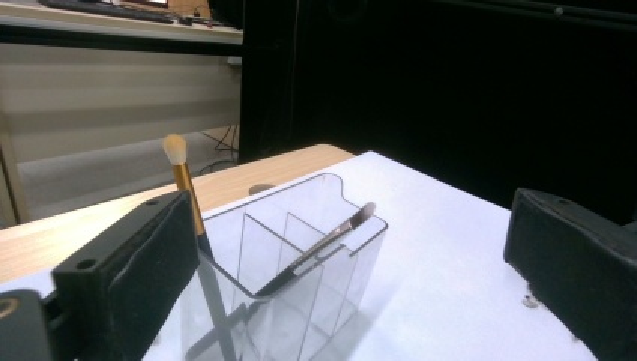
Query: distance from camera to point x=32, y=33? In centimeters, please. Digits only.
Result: 70.3
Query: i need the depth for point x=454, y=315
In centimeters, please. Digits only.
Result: 28.4
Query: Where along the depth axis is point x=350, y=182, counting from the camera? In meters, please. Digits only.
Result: 0.486
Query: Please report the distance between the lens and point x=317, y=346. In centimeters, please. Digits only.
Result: 21.6
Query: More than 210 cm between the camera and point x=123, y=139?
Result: no
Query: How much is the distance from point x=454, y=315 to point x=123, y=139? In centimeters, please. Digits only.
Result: 147.4
